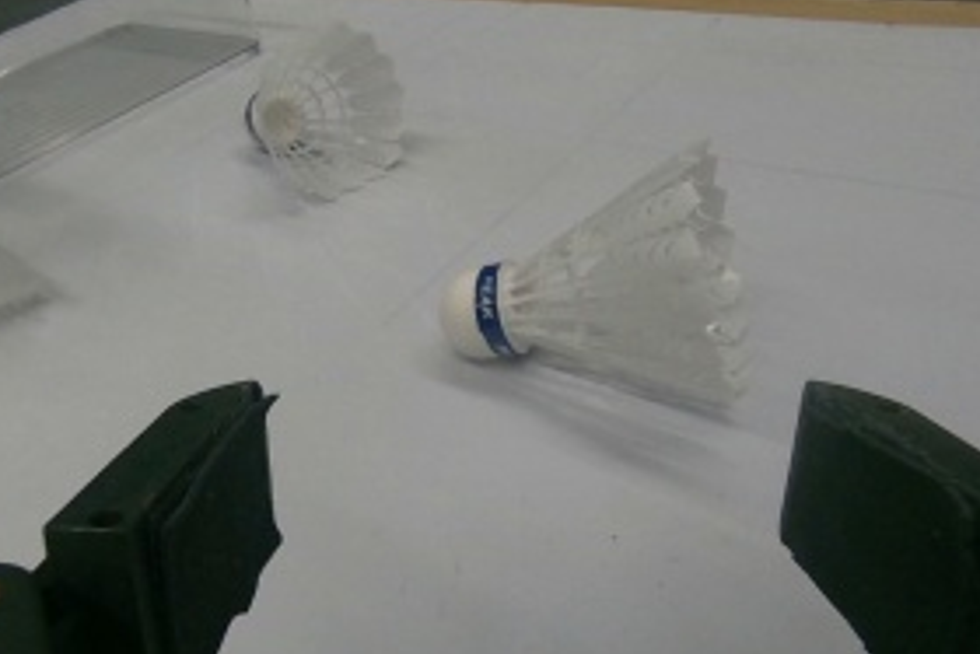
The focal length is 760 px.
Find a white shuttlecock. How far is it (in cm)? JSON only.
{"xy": [621, 302], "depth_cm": 17.3}
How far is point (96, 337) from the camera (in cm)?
25.6
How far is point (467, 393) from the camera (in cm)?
21.0
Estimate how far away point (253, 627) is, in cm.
16.6
